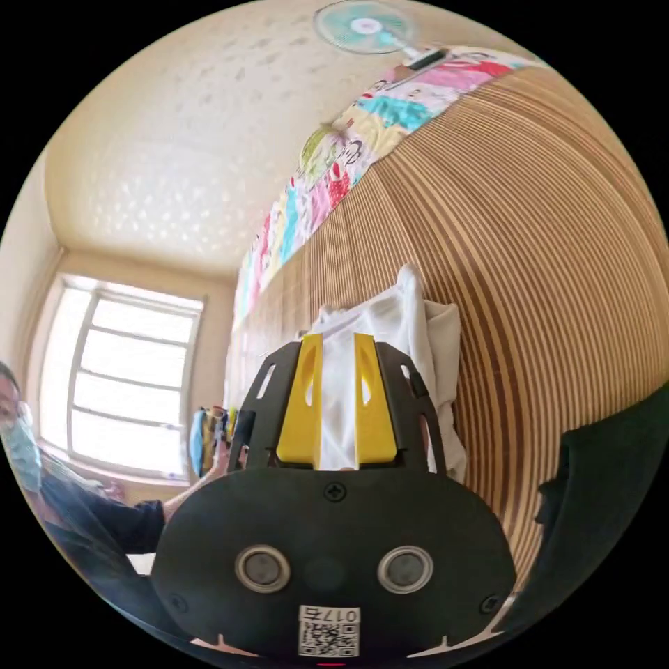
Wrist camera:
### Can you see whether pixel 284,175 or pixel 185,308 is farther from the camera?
pixel 185,308

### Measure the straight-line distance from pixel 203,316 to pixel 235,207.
about 117.8cm

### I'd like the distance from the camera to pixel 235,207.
about 112.8cm

